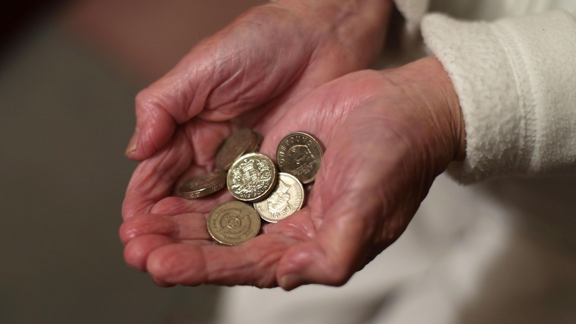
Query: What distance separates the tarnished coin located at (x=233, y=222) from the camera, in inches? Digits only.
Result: 8.9
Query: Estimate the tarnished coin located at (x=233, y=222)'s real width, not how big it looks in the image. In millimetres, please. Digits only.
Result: 23
